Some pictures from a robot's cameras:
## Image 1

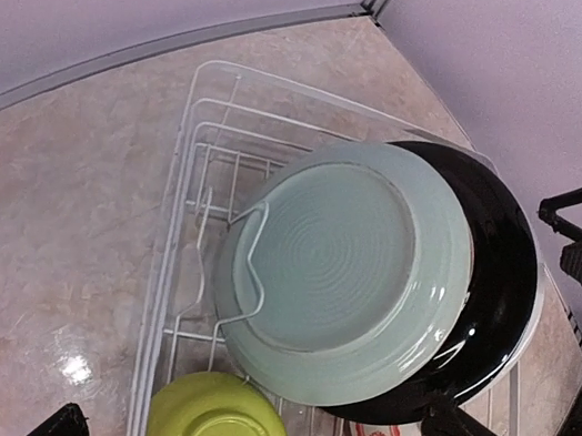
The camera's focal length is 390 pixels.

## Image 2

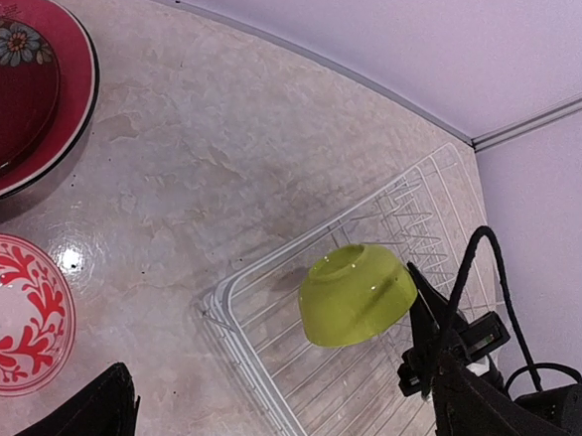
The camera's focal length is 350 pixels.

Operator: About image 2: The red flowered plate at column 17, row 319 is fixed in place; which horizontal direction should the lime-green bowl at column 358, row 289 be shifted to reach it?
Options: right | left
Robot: left
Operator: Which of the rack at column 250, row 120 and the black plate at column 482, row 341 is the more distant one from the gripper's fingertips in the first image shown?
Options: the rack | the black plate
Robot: the rack
